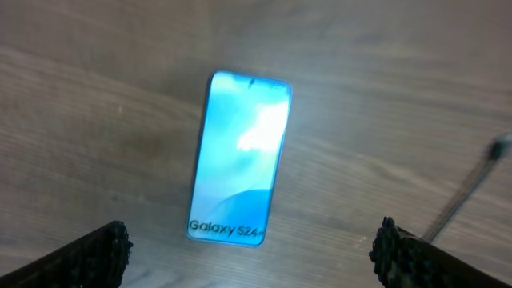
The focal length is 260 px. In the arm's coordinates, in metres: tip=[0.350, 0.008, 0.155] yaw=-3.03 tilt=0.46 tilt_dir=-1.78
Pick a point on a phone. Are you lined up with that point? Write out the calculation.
Phone: pixel (239, 156)
Going straight down, the gripper lands at: (230, 177)
Gap right in the image ≈ 0.009 m
Gap up in the image ≈ 0.020 m
Image right, in the arm's axes = (cos(yaw), sin(yaw)) = (cos(-3.03), sin(-3.03)) = (-0.994, -0.111)
Image up, in the arm's axes = (-sin(yaw), cos(yaw)) = (0.111, -0.994)
Move = gap right × image right + gap up × image up = 0.009 × (-0.994, -0.111) + 0.020 × (0.111, -0.994) = (-0.007, -0.021) m
Target = tip + move = (0.350, 0.008) + (-0.007, -0.021) = (0.343, -0.013) m
Length of the move = √((-0.007)² + (-0.021)²) = 0.022 m
Lined up (within 0.02 m)? 0.022 ≥ 0.02, so no
